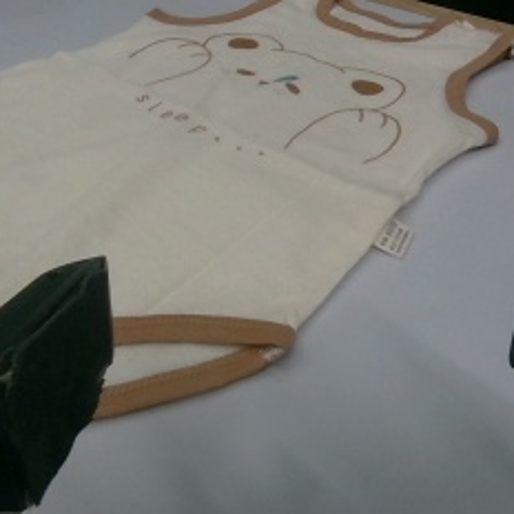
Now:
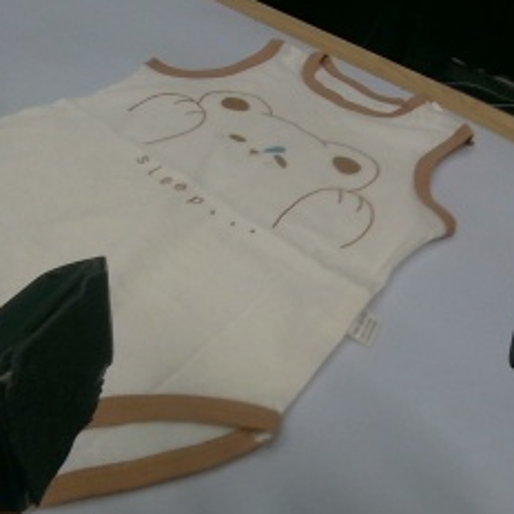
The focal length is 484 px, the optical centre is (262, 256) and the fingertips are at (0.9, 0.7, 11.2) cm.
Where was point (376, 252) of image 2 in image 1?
[405, 163]
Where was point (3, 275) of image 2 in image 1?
out of view
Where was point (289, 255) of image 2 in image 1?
[303, 173]
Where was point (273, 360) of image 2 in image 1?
[285, 274]
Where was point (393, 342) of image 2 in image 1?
[429, 251]
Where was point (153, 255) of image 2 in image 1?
[151, 183]
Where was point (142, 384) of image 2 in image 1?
[133, 306]
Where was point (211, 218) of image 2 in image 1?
[215, 144]
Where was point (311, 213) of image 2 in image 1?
[328, 133]
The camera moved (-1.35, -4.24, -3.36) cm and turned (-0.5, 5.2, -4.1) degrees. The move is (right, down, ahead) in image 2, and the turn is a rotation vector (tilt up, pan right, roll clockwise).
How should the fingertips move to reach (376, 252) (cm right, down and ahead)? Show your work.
In image 1: (405, 163)
Lens distortion: small
Corrected for the turn = (405, 163) rotated by (0.5, -5.2, 4.1) degrees = (365, 169)
Parallax in y = 169 - 252 = -83 px
Pixels from centre = 169 - 256 = -87 px
Depth = (focal length × move down - pixels from centre × move ahead) / parallax = (484 × (-4.24) - (-87) × (-3.36)) / (-83) = (-2052.16 - 292.32) / (-83) = -2344.48 / (-83) = 28.2 cm
Right of the camera = (x - centre x) × depth / focal length = (376 - 262) × 28.2 / 484 = 6.6 cm
Down from the camera = (y - centre y) × depth / focal length = (252 - 256) × 28.2 / 484 = -0.2 cm
From the fingertips = (right, down, depth) - fingertips = (6.6, -0.2, 28.2) - (0.9, 0.7, 11.2) = (5.7, -0.9, 17.0) cm
Is that point where the fingertips would close? no
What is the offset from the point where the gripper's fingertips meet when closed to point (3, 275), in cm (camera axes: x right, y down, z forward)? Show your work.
In image 1: out of view, so can't triangulate
Estimated depth ≈ 24.2 cm
Right of the camera ≈ -13.1 cm
Down from the camera ≈ 1.0 cm
From the fingertips = (right, down, depth) - fingertips = (-13.1, 1.0, 24.2) - (0.9, 0.7, 11.2) = (-14.0, 0.3, 13.0) cm
Is that point where the fingertips would close? no
